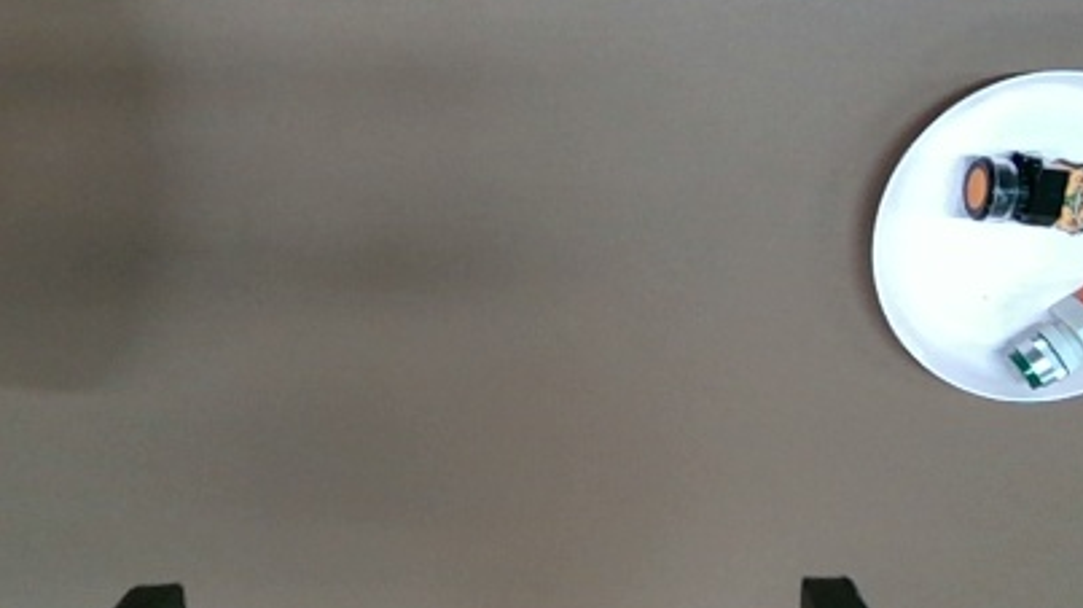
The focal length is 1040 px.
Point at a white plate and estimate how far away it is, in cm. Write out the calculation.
Position in the image: (966, 283)
Edges: (1046, 73), (1046, 399)
Apparent span = 399 - 73 = 326 px
True span ~ 17.9 cm
Distance from the camera = focal length * true span / apparent span = 1040 * 17.9 / 326 = 57.1 cm
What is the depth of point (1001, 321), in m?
0.583
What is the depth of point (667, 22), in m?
0.551
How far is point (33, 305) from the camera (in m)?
0.600
